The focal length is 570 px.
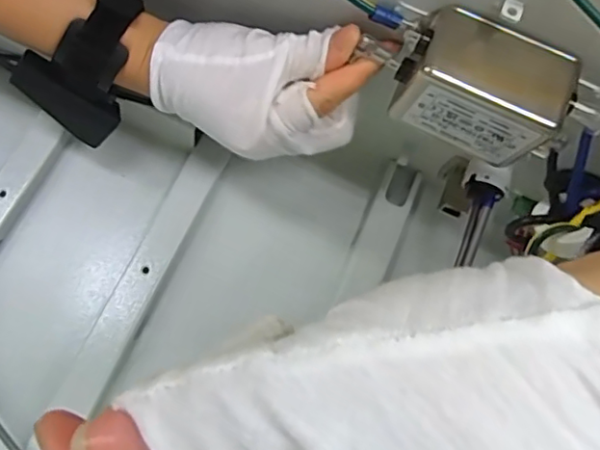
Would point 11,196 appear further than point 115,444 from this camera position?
Yes

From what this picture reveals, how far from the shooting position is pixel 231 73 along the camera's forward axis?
11.26 inches

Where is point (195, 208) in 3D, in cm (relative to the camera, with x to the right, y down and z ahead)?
(-7.2, -1.2, 38.6)

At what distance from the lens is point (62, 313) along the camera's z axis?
0.367 metres

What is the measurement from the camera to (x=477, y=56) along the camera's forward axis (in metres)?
0.262

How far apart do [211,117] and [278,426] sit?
208 millimetres

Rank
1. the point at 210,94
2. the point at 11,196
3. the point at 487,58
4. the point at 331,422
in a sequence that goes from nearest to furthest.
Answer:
1. the point at 331,422
2. the point at 487,58
3. the point at 210,94
4. the point at 11,196

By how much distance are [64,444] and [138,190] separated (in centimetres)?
27.2

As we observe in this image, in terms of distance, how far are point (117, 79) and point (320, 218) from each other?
0.180 metres

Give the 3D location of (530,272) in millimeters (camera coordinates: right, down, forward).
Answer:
(48, 9, 134)

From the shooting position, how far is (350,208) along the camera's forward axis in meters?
0.421

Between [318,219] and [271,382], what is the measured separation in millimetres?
303

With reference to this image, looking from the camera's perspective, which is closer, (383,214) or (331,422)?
(331,422)

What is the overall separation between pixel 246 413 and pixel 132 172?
0.307 meters

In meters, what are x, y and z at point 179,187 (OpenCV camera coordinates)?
(-0.083, -0.027, 0.386)

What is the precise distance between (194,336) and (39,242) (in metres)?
0.123

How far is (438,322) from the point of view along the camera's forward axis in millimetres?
121

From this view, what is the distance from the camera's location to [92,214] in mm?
386

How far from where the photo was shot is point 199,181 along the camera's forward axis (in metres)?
0.389

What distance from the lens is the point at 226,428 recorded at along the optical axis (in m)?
0.117

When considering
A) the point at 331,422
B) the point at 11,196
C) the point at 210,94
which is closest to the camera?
the point at 331,422

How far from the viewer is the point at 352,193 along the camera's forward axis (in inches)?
16.65

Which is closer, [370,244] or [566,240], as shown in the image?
[566,240]
